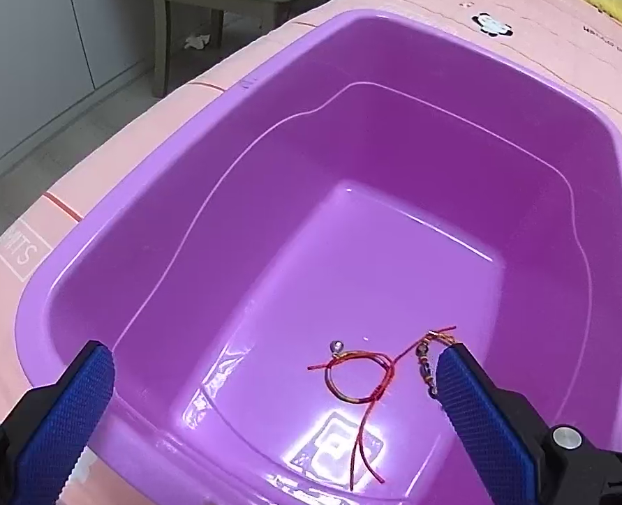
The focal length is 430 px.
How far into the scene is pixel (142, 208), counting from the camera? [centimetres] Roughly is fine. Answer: 18
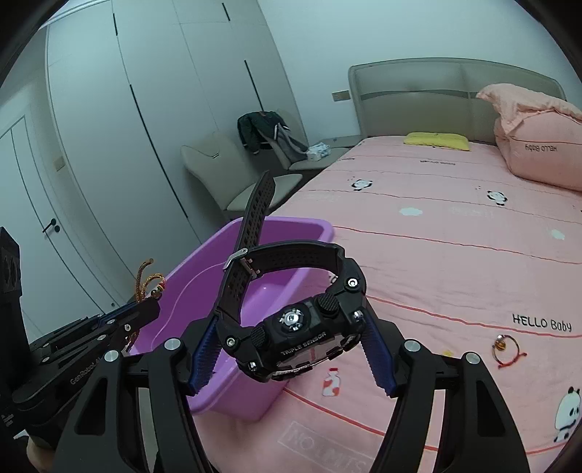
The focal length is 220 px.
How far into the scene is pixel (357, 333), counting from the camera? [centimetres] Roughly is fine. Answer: 9
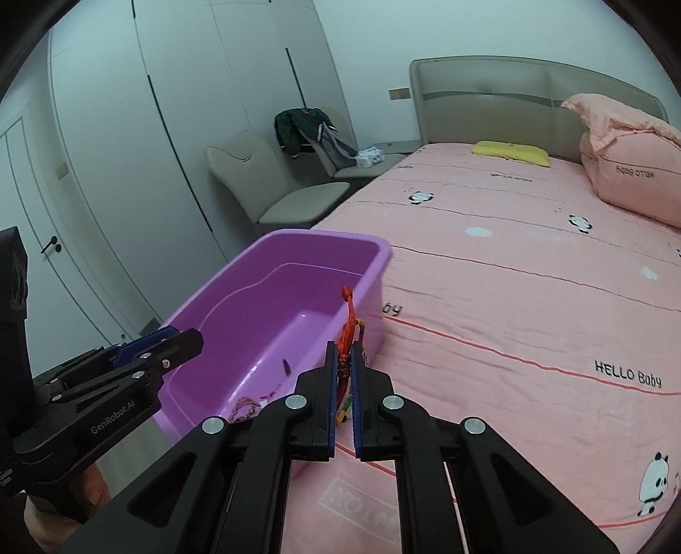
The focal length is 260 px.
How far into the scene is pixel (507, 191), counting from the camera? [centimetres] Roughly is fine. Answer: 80
